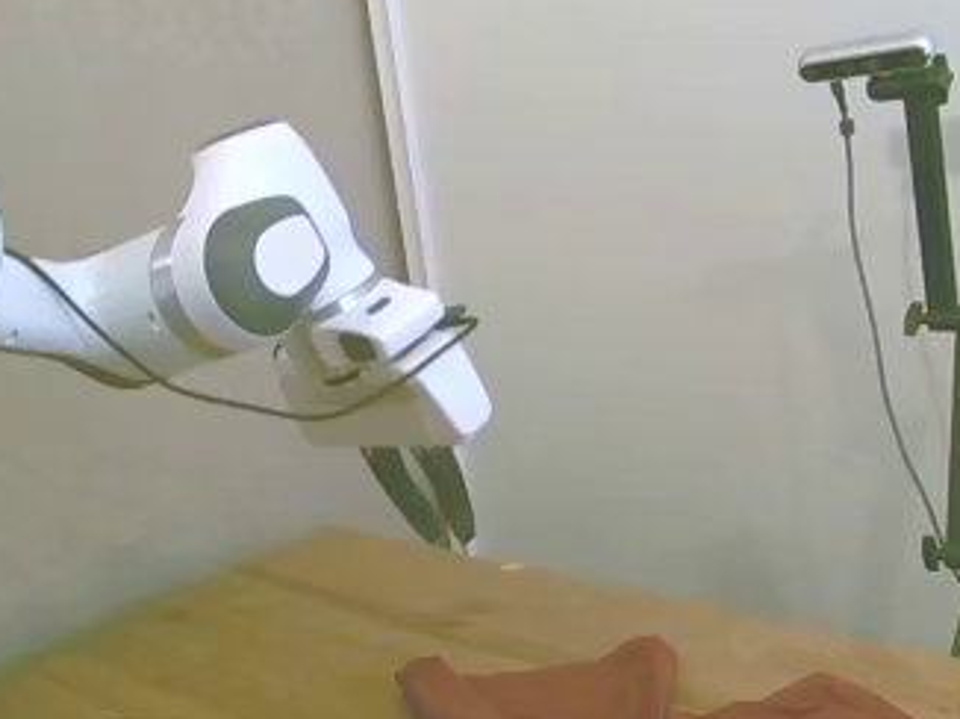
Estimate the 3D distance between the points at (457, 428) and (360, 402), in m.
0.099
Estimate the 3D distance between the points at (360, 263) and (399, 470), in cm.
17.2
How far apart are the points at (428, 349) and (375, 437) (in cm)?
11.3
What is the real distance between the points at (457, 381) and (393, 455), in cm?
12.5
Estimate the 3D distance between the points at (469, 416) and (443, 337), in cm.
5.8
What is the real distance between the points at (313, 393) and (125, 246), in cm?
20.1
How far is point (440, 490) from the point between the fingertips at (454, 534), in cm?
5.9
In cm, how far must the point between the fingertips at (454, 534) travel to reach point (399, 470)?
7.0
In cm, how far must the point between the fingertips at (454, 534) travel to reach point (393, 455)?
8.2
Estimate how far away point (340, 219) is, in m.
0.815
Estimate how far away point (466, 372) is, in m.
0.814
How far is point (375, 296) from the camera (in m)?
0.830
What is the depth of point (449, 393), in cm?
80.2
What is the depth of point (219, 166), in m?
0.768
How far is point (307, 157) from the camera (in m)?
0.803
